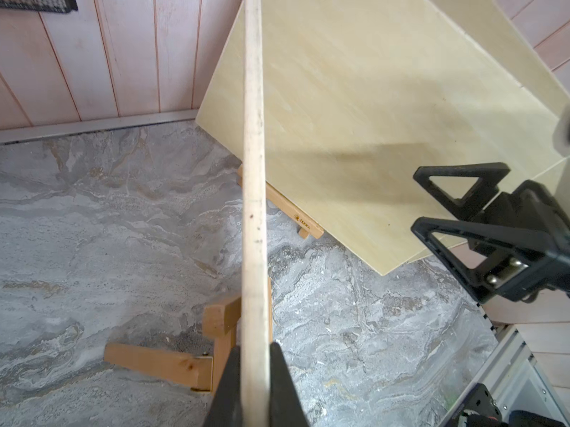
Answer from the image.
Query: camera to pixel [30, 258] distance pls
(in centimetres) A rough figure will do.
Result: The depth is 29 centimetres.
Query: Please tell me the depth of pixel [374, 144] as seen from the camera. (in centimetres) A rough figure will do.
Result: It's about 36 centimetres away.
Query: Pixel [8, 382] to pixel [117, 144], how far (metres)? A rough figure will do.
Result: I get 0.34 metres.
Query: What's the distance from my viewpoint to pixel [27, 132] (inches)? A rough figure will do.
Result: Close to 14 inches.
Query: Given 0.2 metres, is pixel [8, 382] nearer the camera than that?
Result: no
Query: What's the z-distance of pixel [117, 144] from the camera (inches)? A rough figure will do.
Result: Maybe 16 inches.
